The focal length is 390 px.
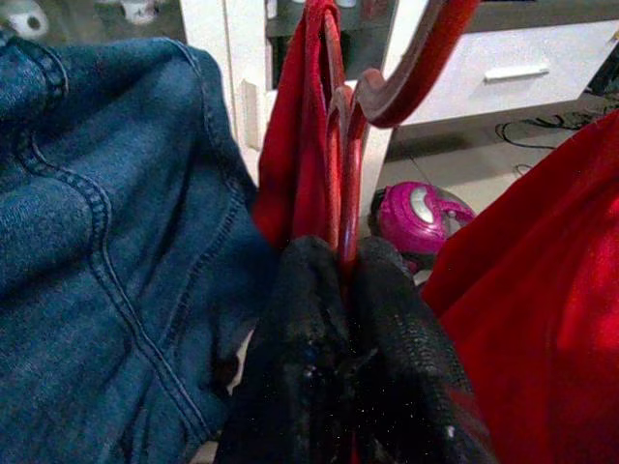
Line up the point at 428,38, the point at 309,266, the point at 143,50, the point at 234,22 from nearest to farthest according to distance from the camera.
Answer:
the point at 428,38 → the point at 309,266 → the point at 143,50 → the point at 234,22

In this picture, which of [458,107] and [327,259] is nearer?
[327,259]

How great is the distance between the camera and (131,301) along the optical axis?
0.175m

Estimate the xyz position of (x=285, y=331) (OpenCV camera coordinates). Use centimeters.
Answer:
(-0.4, 1.6, 6.0)

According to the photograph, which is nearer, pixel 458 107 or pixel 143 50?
pixel 143 50

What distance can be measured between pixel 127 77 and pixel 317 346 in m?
0.152

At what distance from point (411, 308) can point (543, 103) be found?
3.800ft

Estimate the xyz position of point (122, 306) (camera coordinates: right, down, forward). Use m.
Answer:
(-0.082, 0.036, 0.171)

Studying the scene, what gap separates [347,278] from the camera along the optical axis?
0.083 metres

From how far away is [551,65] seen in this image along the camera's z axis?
2.989ft

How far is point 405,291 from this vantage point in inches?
2.79

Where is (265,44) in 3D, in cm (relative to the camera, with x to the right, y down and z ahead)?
(-7.2, -29.4, 63.1)

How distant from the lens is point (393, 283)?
0.073 metres

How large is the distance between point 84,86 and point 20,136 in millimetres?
30

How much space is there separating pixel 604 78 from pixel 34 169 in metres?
1.293

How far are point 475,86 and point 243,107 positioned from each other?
0.542 metres

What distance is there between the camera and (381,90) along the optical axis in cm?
6.4

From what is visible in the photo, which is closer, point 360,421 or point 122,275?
point 360,421

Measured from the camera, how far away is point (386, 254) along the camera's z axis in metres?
0.083

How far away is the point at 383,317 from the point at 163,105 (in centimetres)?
15.6

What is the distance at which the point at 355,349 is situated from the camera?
0.219ft

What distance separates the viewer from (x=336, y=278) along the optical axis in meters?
0.074

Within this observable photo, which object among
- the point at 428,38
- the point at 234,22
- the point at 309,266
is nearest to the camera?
the point at 428,38
